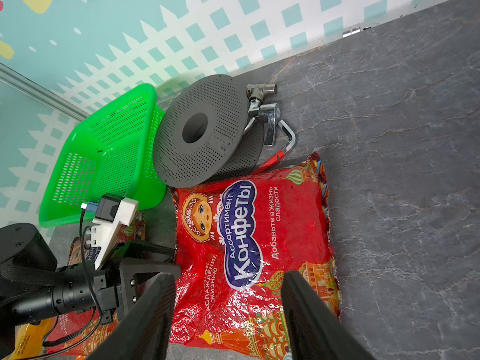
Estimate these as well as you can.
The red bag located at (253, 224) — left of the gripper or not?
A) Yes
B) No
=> B) No
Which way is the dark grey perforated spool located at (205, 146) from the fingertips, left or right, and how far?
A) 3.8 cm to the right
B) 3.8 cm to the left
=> B) 3.8 cm to the left
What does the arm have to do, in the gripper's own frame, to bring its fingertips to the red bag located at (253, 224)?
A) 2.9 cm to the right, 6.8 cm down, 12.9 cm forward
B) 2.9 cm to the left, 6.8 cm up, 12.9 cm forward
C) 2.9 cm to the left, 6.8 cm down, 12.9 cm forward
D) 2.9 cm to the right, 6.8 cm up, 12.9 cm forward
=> A) 2.9 cm to the right, 6.8 cm down, 12.9 cm forward
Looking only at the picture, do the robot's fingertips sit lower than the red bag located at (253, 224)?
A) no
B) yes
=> B) yes
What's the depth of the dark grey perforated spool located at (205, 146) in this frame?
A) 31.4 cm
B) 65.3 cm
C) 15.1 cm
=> A) 31.4 cm
